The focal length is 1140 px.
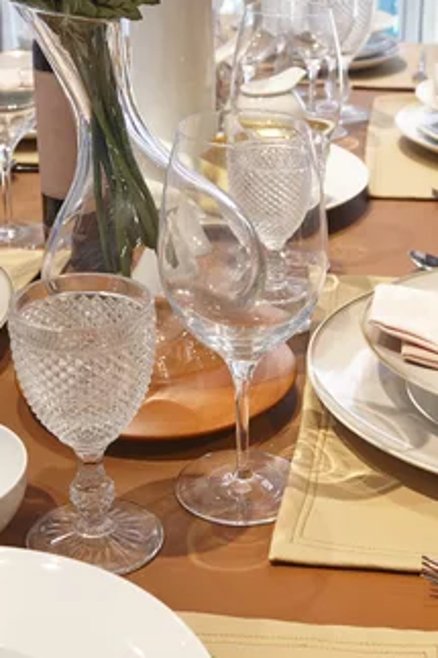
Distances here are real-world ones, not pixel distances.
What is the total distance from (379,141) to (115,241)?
2.28ft

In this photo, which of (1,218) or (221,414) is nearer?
(221,414)

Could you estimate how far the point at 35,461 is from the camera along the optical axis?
0.76 metres

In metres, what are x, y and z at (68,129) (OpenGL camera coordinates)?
(-0.12, 0.16, -0.94)

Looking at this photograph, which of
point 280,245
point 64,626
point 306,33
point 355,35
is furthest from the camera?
point 355,35

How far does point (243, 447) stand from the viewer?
73cm

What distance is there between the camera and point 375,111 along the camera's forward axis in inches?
63.7

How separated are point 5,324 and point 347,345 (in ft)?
0.91

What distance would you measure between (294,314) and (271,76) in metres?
0.51

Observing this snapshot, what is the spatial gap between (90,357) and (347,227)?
1.97ft

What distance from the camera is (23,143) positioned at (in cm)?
144

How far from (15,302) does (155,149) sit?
0.23 metres

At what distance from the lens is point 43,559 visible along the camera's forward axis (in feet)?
1.79

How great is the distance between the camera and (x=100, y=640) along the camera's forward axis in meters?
0.51

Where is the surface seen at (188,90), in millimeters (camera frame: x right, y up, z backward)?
(-32, 249, -1189)

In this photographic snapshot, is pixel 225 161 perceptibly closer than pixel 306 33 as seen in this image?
Yes

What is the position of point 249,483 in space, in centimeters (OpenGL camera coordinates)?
(2, -10, -73)

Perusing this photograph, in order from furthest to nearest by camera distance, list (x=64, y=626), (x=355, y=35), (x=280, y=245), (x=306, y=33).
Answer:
1. (x=355, y=35)
2. (x=306, y=33)
3. (x=280, y=245)
4. (x=64, y=626)

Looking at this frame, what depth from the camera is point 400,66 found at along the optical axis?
1.90 meters

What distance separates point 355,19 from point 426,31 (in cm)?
176

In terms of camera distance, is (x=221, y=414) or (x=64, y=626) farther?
(x=221, y=414)

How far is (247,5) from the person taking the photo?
132cm

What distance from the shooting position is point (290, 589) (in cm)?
63
